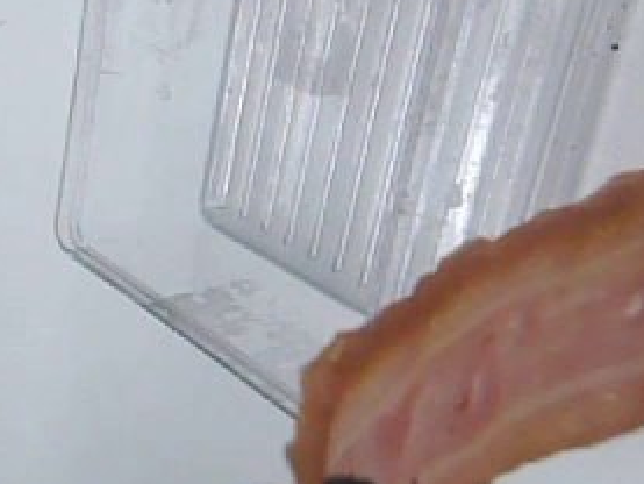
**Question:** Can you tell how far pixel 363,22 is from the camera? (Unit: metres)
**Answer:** 0.317 metres

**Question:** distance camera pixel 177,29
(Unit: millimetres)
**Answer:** 374 millimetres

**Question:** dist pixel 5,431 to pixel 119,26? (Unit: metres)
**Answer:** 0.187 metres

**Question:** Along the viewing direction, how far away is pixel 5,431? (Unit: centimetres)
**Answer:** 48.3 centimetres

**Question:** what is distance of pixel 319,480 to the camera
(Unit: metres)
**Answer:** 0.116 metres

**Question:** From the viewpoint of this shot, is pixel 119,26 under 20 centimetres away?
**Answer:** no

